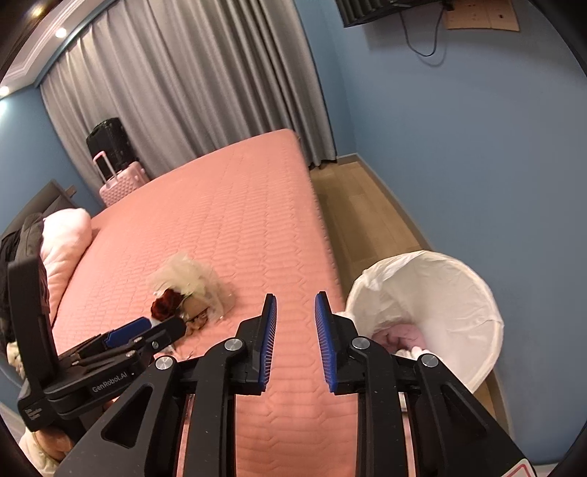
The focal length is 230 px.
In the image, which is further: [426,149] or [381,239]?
[381,239]

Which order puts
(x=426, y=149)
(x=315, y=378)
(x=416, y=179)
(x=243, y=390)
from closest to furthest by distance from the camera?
(x=243, y=390) < (x=315, y=378) < (x=426, y=149) < (x=416, y=179)

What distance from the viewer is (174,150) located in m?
1.507

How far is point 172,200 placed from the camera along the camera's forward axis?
0.853 meters

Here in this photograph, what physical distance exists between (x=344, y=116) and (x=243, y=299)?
159.6cm

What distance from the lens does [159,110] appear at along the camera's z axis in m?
1.270

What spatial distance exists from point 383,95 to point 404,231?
0.686 m

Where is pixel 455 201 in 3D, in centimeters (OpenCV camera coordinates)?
(55.2, -15.8, 63.2)

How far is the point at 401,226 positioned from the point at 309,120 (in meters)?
1.035

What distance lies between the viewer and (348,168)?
64.94 inches

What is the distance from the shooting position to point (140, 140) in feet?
4.651

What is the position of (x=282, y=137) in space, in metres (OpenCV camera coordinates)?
(-0.059, -0.541, 1.036)

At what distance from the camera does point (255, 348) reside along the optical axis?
0.081m

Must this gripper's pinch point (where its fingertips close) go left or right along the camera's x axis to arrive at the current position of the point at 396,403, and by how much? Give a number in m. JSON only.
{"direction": "right", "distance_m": 0.029}

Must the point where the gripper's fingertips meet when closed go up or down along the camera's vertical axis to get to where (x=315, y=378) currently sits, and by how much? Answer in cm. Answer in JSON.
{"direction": "down", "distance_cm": 13.9}

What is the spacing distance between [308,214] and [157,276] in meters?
0.349

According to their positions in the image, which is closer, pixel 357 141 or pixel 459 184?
pixel 459 184

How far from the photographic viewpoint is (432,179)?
2.430 feet

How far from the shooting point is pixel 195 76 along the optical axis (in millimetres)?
1171

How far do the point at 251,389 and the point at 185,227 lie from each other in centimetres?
67.0

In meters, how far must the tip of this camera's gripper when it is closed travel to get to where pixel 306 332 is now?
0.213

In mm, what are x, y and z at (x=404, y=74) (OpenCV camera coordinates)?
(416, -654, 603)

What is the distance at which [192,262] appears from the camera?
1.114 feet

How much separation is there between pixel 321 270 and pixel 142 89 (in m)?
1.875

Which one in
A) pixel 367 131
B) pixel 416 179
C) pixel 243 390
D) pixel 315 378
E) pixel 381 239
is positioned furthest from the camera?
pixel 367 131

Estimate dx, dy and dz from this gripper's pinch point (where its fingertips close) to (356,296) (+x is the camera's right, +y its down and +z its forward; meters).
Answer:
(0.086, 0.033, 0.181)

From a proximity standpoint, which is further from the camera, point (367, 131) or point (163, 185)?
point (367, 131)
